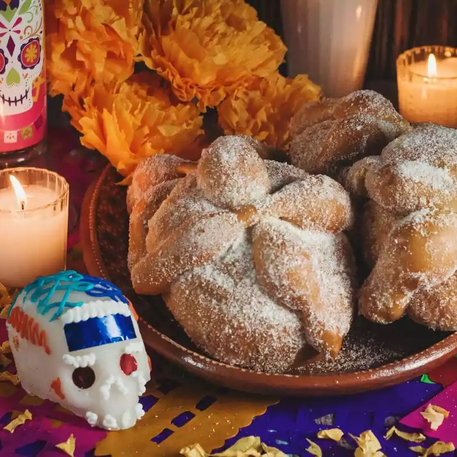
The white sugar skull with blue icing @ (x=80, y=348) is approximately 7.2 cm in width.
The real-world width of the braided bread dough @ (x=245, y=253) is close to 14.9 cm.
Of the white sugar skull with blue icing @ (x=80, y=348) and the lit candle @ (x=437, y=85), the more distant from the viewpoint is the lit candle.
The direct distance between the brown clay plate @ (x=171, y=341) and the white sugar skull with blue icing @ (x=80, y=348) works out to 5.6 cm.
